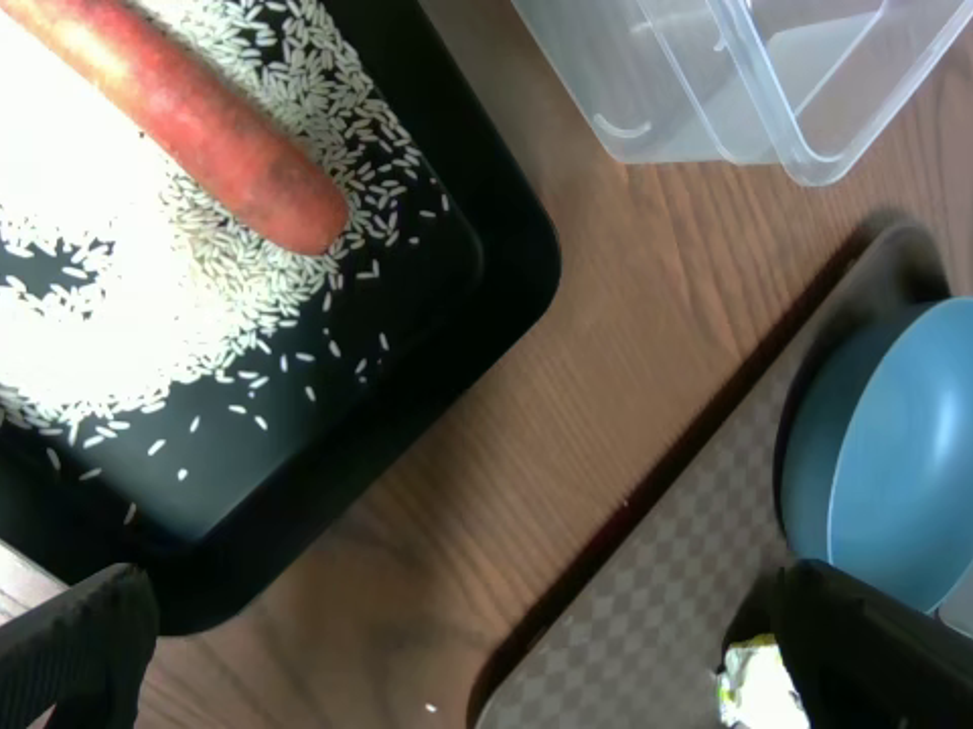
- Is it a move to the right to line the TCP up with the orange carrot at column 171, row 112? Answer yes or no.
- No
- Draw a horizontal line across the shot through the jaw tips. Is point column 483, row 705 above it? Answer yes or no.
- No.
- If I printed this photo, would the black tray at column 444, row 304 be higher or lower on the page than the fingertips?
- In the photo, the black tray at column 444, row 304 appears higher than the fingertips.
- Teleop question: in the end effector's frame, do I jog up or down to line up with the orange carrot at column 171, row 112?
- Move up.
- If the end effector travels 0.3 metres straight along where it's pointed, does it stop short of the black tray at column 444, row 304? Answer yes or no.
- No
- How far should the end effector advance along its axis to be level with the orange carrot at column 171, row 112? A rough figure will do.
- Still 12 centimetres.
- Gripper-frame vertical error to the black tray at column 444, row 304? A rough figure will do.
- Go 2 centimetres down.
